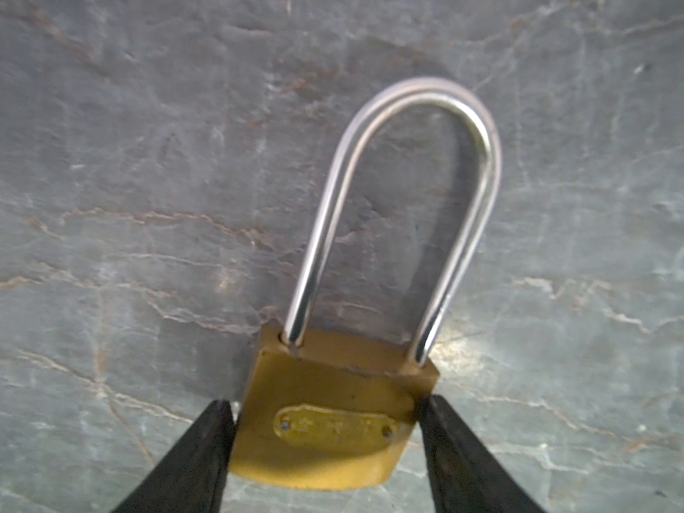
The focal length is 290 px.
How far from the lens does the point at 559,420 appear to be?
0.110 metres

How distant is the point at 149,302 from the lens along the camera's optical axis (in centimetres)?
9.1

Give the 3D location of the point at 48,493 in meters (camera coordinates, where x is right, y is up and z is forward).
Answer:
(-0.124, -0.093, 0.113)

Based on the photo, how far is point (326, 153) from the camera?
0.265 feet

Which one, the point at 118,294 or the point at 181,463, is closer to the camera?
the point at 181,463

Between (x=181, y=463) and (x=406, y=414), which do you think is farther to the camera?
(x=406, y=414)

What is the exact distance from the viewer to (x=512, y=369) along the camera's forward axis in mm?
104

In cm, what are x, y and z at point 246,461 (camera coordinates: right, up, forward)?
(-2.9, -5.8, 8.6)

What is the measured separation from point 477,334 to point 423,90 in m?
0.072

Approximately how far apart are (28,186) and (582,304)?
17.4 centimetres

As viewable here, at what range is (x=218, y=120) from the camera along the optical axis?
0.252 ft

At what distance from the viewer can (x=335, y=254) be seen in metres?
0.089

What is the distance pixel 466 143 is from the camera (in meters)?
0.082

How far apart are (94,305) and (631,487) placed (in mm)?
208

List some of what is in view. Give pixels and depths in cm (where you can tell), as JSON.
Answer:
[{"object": "long steel shackle", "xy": [325, 221]}, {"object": "brass padlock", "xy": [327, 422], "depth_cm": 8.6}]

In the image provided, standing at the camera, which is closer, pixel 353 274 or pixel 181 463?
pixel 181 463

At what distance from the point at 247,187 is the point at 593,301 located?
0.368 feet

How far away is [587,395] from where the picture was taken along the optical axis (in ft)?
0.353
